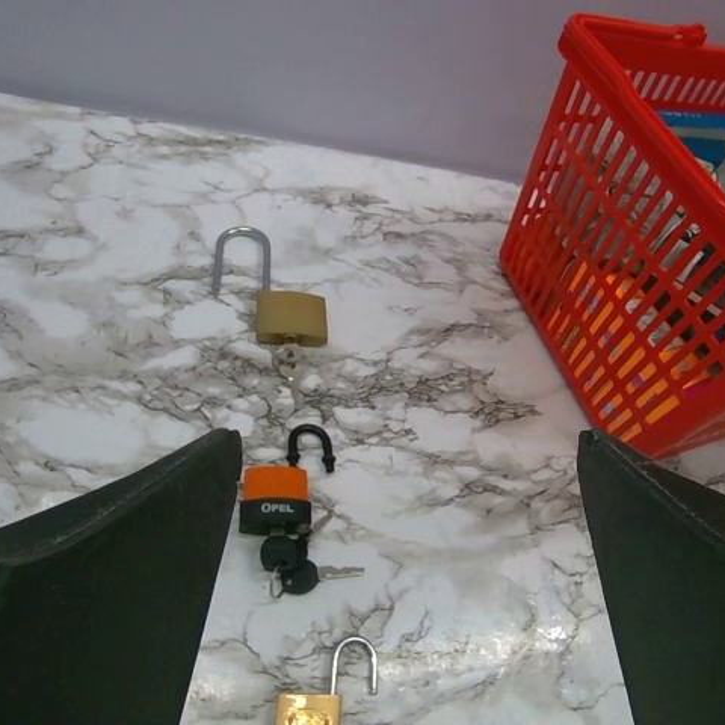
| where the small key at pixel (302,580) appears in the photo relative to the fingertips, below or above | below |
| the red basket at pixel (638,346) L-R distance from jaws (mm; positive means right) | 163 |
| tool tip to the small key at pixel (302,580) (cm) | 26.9 |
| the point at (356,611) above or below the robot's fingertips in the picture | below |
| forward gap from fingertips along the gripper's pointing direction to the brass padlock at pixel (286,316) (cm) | 26.2 |
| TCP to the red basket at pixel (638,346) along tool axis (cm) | 22.1 |
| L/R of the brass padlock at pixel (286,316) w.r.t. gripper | left |
